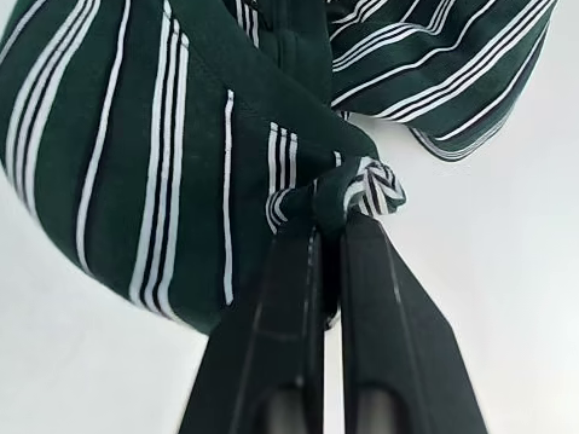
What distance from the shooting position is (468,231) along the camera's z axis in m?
0.173

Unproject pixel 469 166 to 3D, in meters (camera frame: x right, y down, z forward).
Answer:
(0.091, -0.026, 0.179)

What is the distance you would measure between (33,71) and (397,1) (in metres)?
0.149

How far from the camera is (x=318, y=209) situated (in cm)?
8.3

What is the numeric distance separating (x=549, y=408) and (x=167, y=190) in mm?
190

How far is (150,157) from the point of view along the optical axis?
128mm

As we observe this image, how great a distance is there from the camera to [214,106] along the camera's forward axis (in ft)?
0.433

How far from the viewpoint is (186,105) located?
0.133 m

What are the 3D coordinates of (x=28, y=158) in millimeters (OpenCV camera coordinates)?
(-89, -20, 132)

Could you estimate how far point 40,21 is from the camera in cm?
14.4

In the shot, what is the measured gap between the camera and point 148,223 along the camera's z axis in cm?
12.3

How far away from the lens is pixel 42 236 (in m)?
0.163

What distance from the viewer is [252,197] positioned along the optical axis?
0.396 ft

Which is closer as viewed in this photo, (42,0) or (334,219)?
(334,219)

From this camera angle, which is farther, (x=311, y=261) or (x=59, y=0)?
(x=59, y=0)

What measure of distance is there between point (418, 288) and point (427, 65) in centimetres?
12.0

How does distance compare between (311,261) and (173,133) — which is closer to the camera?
(311,261)

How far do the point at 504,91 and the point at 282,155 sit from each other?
11.2 cm

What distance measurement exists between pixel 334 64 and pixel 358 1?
3.3cm

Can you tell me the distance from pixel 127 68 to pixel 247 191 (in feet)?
0.206

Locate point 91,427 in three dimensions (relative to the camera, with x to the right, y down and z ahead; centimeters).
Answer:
(-7.7, 8.2, 15.0)
